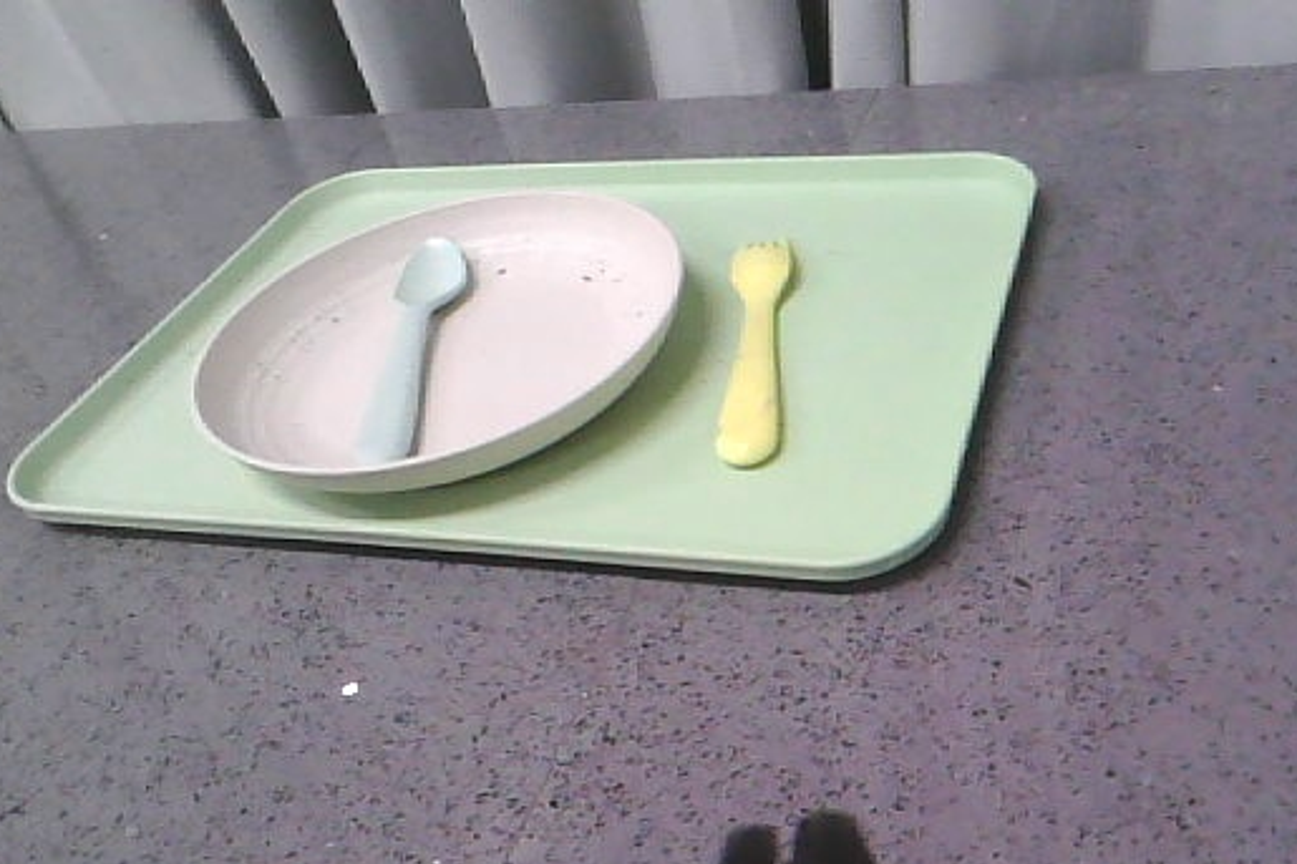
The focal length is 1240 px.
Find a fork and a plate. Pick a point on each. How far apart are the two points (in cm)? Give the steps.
Fork: at (764, 265), depth ~ 51.3 cm
Plate: at (567, 308), depth ~ 52.0 cm
Gap across the image ~ 8.4 cm
Depth gap = 52.0 - 51.3 = 0.7 cm
Straight-line distance = sqrt(gap across the image**2 + depth gap**2) = sqrt(8.4**2 + 0.7**2) = 8.4 cm
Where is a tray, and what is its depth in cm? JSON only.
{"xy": [907, 240], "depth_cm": 52.1}
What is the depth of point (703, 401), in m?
0.463
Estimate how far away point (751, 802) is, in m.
0.332
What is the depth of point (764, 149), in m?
0.612
